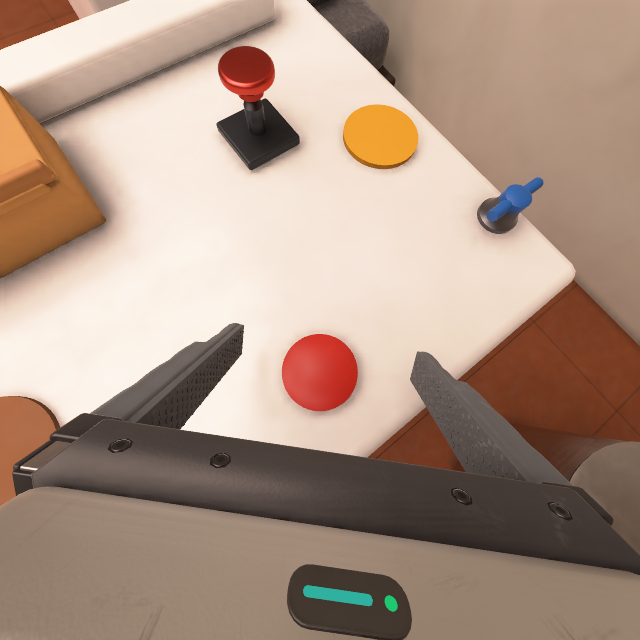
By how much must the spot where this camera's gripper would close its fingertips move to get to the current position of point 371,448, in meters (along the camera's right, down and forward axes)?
(0.040, 0.092, 0.043)

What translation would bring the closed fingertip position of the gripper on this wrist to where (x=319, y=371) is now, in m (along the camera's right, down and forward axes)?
(-0.007, 0.022, 0.040)

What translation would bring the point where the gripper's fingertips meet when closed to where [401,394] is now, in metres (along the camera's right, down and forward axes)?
(0.070, 0.046, 0.052)

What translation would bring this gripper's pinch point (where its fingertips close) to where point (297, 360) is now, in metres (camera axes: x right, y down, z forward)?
(-0.027, 0.012, 0.043)

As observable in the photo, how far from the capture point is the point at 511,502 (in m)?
0.067

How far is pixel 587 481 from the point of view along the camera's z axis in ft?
2.030

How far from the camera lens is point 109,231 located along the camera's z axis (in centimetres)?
28.6

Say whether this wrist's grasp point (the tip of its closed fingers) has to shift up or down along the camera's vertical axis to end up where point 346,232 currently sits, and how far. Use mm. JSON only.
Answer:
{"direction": "up", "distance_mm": 119}

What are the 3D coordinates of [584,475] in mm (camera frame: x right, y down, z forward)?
(598, 351, 622)

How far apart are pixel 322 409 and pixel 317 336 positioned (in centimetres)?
6.6

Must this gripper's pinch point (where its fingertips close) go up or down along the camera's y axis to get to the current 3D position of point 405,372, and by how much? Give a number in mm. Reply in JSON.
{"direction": "down", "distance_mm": 26}

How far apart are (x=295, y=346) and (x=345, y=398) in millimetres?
65

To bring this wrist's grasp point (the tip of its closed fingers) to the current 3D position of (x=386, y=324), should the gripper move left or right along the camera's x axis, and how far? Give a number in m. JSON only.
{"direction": "right", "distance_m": 0.060}

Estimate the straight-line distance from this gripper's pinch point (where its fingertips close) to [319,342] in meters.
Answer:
0.050

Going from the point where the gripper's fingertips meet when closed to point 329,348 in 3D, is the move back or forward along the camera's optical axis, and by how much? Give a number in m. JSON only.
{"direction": "forward", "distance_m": 0.047}

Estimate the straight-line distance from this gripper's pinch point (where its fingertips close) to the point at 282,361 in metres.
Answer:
0.070

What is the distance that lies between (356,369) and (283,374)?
0.067 m

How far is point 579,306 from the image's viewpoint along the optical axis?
4.015 ft

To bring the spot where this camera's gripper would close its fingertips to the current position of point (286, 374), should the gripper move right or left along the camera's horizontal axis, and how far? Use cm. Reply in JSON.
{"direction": "left", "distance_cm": 3.7}

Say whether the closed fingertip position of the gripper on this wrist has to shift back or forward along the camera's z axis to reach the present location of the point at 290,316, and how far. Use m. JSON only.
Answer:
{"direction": "forward", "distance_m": 0.066}
